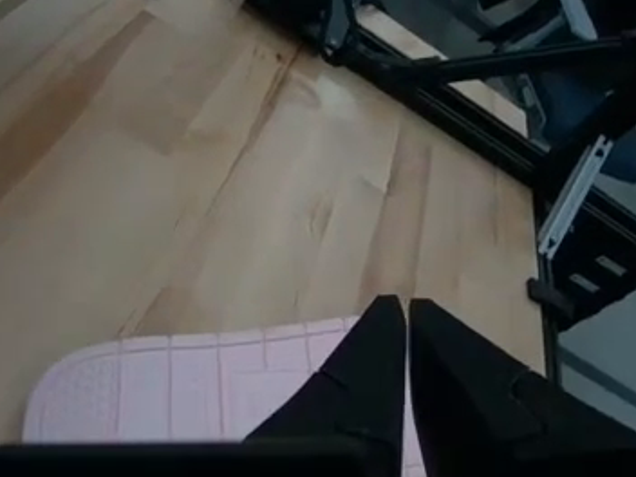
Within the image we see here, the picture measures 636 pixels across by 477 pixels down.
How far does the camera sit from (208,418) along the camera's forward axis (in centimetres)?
30.0

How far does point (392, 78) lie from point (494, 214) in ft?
0.643

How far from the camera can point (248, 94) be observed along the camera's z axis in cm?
55.3

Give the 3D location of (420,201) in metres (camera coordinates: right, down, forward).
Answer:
(0.105, -0.038, 0.594)

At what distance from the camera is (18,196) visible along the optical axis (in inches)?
14.77

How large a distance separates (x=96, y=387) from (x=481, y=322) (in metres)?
0.351

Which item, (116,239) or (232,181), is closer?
(116,239)

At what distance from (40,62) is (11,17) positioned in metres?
0.049

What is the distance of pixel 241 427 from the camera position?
301 millimetres

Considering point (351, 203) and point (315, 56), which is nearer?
point (351, 203)

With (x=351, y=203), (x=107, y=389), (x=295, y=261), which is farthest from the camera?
(x=351, y=203)

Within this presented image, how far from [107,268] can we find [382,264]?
0.230 metres

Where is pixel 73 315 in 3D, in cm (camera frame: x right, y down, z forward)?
(-14.2, 4.5, 34.8)

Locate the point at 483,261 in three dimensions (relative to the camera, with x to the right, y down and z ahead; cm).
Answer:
(17.0, 2.3, 59.2)

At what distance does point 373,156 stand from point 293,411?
54.5 centimetres

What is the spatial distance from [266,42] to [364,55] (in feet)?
0.387

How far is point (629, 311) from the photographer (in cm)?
254.4

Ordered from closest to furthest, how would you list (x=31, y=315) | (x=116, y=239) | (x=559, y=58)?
(x=31, y=315)
(x=116, y=239)
(x=559, y=58)

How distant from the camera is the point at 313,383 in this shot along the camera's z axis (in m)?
0.073

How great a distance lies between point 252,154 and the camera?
1.661 feet

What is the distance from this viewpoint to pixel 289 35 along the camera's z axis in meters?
0.653

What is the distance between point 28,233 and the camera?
36.4cm

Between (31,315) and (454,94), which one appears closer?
(31,315)
